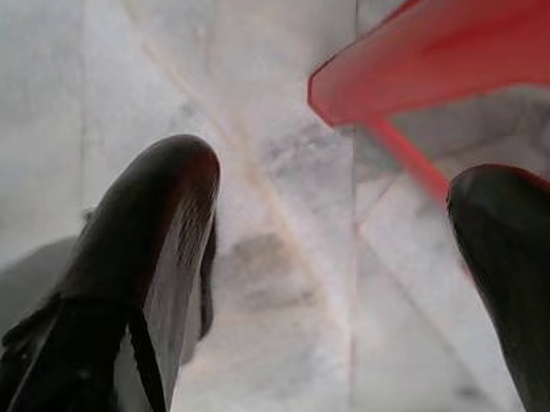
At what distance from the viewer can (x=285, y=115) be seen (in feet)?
2.072

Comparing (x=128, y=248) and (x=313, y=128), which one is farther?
(x=313, y=128)

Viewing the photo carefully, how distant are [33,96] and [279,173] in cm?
29.2

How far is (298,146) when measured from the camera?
63.7 cm

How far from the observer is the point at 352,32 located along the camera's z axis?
626 millimetres

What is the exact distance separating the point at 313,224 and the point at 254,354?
171 mm

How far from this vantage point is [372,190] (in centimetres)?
64.6

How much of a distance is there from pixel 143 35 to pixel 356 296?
39.2cm

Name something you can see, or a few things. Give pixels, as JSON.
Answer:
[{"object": "red plastic basket", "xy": [541, 11]}]

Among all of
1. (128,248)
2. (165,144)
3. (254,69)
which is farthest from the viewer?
(254,69)

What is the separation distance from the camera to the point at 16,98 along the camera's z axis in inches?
23.80

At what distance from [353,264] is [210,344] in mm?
194

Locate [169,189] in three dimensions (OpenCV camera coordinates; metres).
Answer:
(-0.016, -0.002, 0.080)

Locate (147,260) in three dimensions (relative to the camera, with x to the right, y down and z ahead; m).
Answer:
(-0.015, 0.007, 0.065)

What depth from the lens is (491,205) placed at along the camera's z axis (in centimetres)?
9.0

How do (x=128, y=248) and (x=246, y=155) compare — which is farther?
(x=246, y=155)

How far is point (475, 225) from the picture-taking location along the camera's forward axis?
0.093m

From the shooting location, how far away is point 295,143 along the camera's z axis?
636 mm
